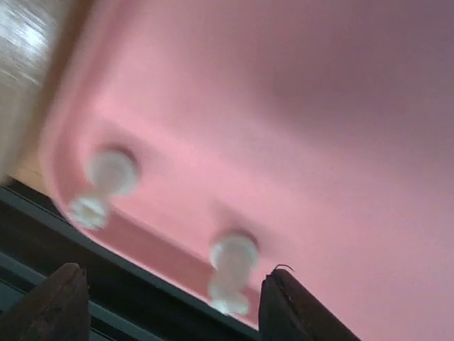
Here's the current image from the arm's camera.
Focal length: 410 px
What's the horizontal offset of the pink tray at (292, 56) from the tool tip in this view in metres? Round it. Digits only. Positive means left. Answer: -0.03
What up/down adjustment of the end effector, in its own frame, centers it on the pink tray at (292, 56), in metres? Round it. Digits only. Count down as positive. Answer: -0.04
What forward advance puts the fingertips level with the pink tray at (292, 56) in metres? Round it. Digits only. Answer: 0.05
